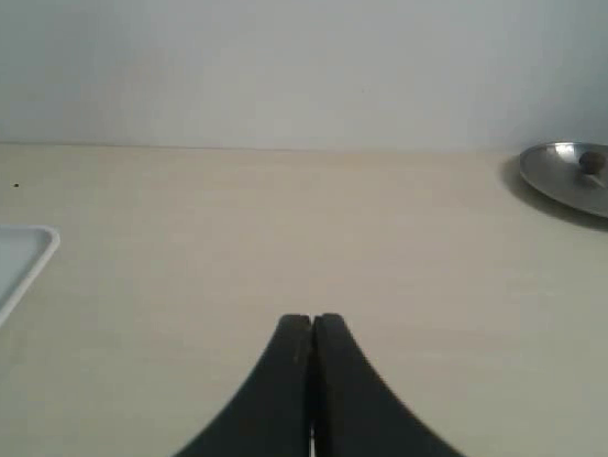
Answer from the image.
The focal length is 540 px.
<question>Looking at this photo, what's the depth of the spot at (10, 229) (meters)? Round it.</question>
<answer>0.50m</answer>
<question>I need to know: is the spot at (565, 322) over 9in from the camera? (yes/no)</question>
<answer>yes</answer>
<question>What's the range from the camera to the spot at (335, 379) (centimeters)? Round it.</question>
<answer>9cm</answer>
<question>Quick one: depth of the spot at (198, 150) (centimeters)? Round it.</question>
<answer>68cm</answer>
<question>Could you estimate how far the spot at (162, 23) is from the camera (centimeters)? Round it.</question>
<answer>60cm</answer>
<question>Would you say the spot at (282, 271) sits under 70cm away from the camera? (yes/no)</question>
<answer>yes</answer>
